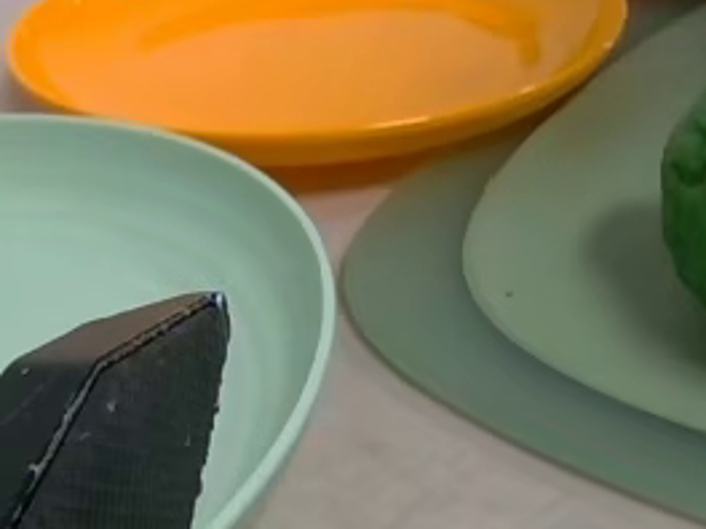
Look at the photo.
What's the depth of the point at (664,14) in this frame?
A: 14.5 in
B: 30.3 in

A

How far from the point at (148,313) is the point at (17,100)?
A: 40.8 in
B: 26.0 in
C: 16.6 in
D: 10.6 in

D

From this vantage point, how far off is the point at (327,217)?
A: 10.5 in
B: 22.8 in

A

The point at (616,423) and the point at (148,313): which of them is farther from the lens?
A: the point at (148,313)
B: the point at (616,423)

B

